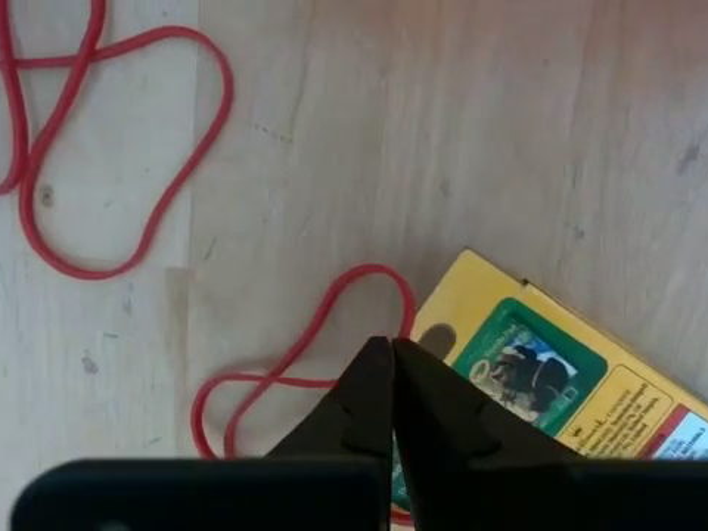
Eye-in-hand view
Q: Distance of the yellow-and-green crayon box @ <561, 391> relative to the point at <83, 98>? Reply in plain English.
A: Just about 141mm.
Q: Which one is closer up, the yellow-and-green crayon box @ <561, 391> or the point at <59, 499>? Reply in plain English.
A: Going with the point at <59, 499>.
Q: Assess if the point at <98, 264> is at a larger distance from the camera than the point at <477, 457>. Yes or no?
A: yes
Q: From this vantage point, how far off is the point at <238, 334>? Reply in plain English.
A: Roughly 127mm from the viewpoint.
Q: What distance is the point at <295, 67> from the camera at? Reply in plain English.
A: Its depth is about 113mm.
